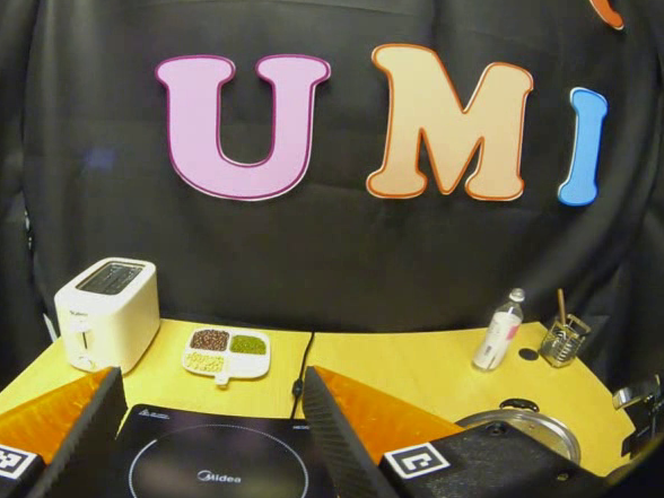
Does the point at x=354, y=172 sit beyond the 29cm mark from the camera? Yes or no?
Yes.
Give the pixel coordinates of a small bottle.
x=500, y=331
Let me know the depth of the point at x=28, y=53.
47.6cm.
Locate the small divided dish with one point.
x=228, y=351
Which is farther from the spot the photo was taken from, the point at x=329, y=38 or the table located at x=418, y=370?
The table located at x=418, y=370.
